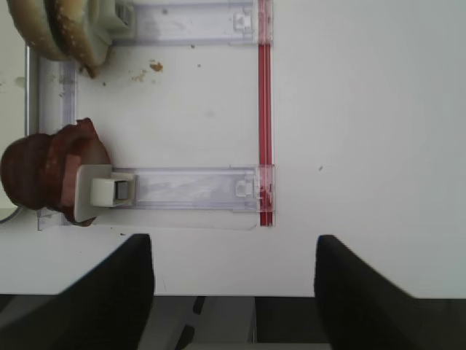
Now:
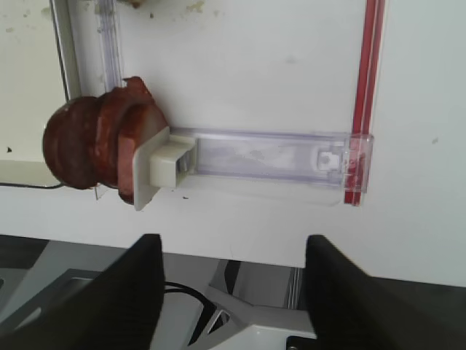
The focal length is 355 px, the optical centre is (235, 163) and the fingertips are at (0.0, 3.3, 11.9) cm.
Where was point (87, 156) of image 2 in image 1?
[37, 177]
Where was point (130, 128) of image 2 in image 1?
[77, 150]
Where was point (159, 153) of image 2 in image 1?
[100, 177]
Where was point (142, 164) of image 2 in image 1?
[84, 184]
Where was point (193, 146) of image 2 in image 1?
[131, 180]
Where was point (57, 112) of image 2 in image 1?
[16, 141]
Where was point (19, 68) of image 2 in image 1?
out of view
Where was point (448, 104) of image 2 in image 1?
[325, 140]
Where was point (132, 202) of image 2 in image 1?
[73, 216]
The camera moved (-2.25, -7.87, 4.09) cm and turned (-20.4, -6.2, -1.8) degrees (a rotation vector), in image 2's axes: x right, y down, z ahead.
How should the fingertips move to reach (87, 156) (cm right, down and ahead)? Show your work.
In image 1: (37, 177)
Lens distortion: small
Corrected for the turn = (37, 177) rotated by (20.4, 6.2, 1.8) degrees = (78, 44)
Shift in y = 44 - 156 = -112 px
Pixels from centre = 44 - 163 = -119 px
Depth = (focal length * move down - pixels from centre * move ahead) / shift = (355 * (-7.87) - (-119) * 4.09) / (-112) = (-2793.85 - (-486.71)) / (-112) = -2307.14 / (-112) = 20.6 cm
Right of the camera = (x - centre x) * depth / focal length = (87 - 235) * 20.6 / 355 = -8.6 cm
Down from the camera = (y - centre y) * depth / focal length = (156 - 163) * 20.6 / 355 = -0.4 cm
Offset = (right, down, depth) - fingertips = (-8.6, -0.4, 20.6) - (0.0, 3.3, 11.9) = (-8.6, -3.7, 8.7) cm
Would the fingertips close on that exact spot? no
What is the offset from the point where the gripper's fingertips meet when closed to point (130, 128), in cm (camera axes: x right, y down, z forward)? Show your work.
In image 1: (77, 150)
Lens distortion: small
Corrected for the turn = (77, 150) rotated by (20.4, 6.2, 1.8) degrees = (113, 15)
Shift in y = 15 - 128 = -113 px
Pixels from centre = 15 - 163 = -148 px
Depth = (focal length * move down - pixels from centre * move ahead) / shift = (355 * (-7.87) - (-148) * 4.09) / (-113) = (-2793.85 - (-605.32)) / (-113) = -2188.53 / (-113) = 19.4 cm
Right of the camera = (x - centre x) * depth / focal length = (130 - 235) * 19.4 / 355 = -5.7 cm
Down from the camera = (y - centre y) * depth / focal length = (128 - 163) * 19.4 / 355 = -1.9 cm
Offset = (right, down, depth) - fingertips = (-5.7, -1.9, 19.4) - (0.0, 3.3, 11.9) = (-5.7, -5.2, 7.5) cm
Would the fingertips close on that exact spot? no
